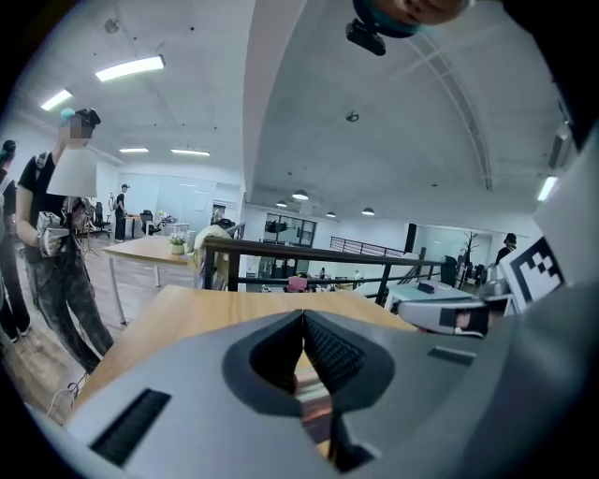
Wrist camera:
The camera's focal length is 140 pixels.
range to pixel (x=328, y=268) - 704 cm
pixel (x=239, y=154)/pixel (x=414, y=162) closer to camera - pixel (x=414, y=162)
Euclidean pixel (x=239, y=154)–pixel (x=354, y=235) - 600 cm
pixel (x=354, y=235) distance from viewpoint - 666 cm
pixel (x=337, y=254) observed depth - 100 cm
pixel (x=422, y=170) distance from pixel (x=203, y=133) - 654 cm
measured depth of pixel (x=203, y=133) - 317 cm
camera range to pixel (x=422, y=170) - 300 cm
